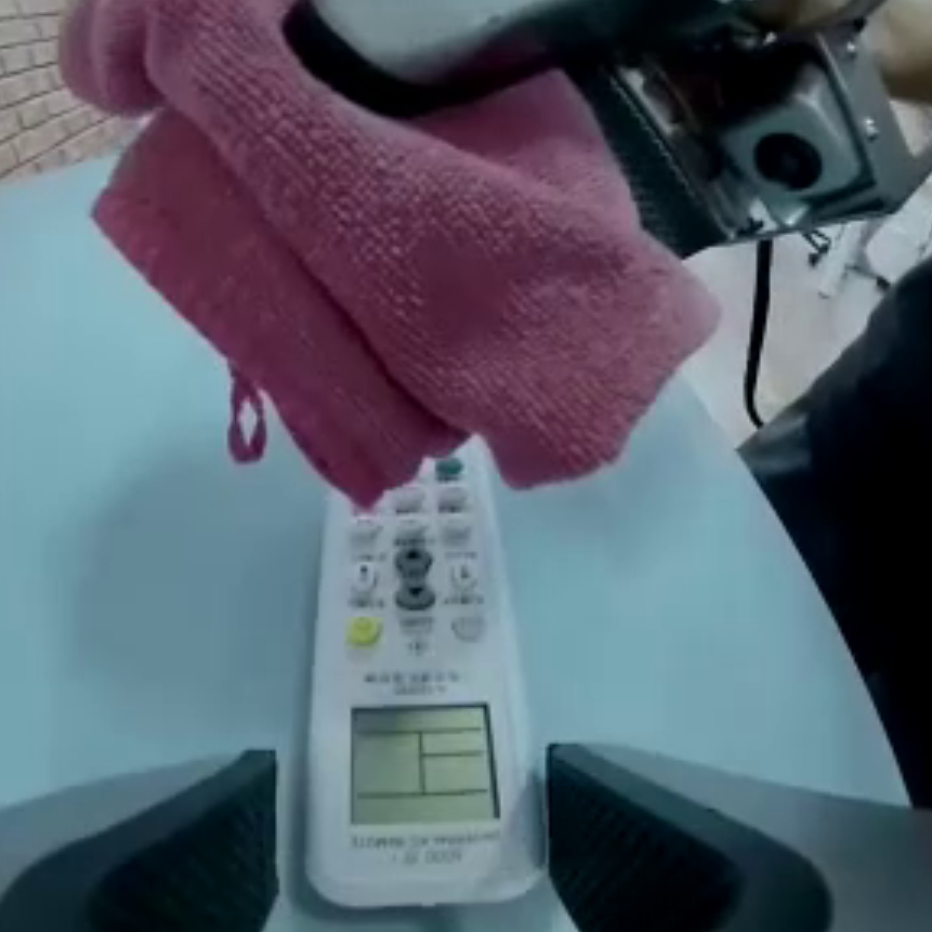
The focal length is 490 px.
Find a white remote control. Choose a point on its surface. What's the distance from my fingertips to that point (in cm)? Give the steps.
Where the fingertips would meet: pixel (441, 735), depth ≈ 11.0 cm
White remote control: pixel (423, 703), depth ≈ 10.7 cm
Forward = object depth - fingertip depth = 10.7 - 11.0 = -0.3 cm
Right of the fingertips ≈ -0.4 cm
Down from the fingertips ≈ -0.9 cm
Straight-line distance = sqrt(forward^2 + right^2 + down^2) = sqrt((-0.3)^2 + (-0.4)^2 + (-0.9)^2) = 1.0 cm
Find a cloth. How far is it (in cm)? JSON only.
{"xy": [397, 245], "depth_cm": 6.6}
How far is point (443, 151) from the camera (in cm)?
6.4
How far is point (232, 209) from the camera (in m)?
0.066
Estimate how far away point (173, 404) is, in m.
0.197
